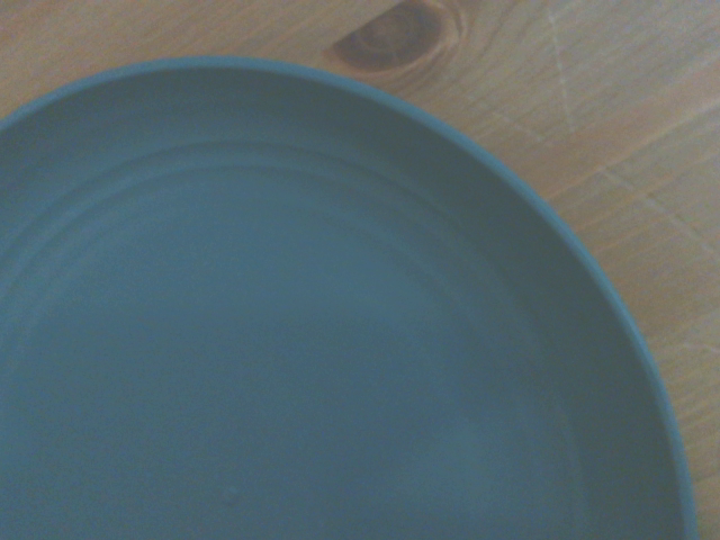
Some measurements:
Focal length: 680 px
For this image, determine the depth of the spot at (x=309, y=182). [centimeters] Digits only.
16.2
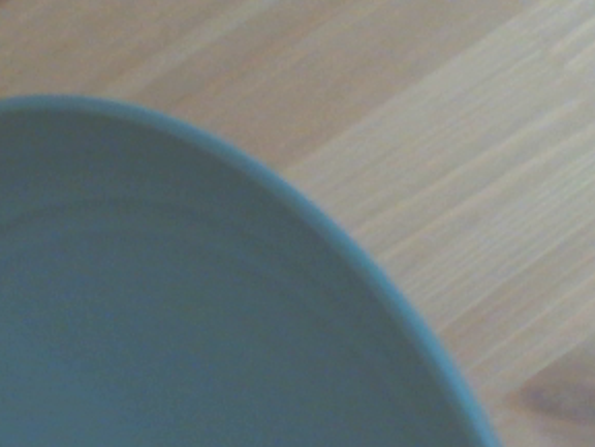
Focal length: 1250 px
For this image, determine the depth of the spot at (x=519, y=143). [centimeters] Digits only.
38.6
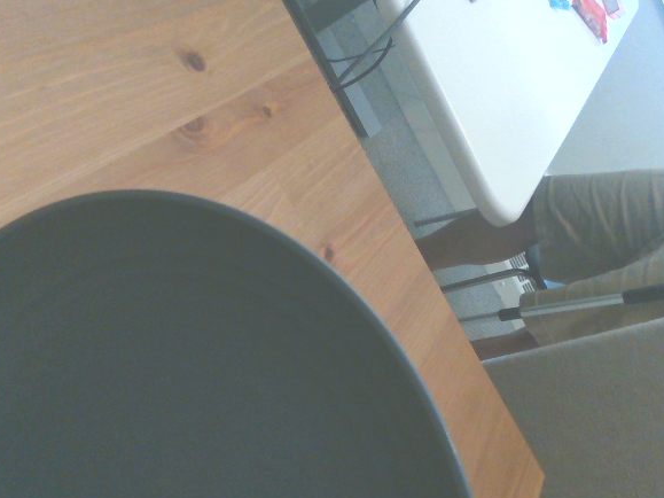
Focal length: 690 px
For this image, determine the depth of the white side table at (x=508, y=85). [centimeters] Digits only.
84.4
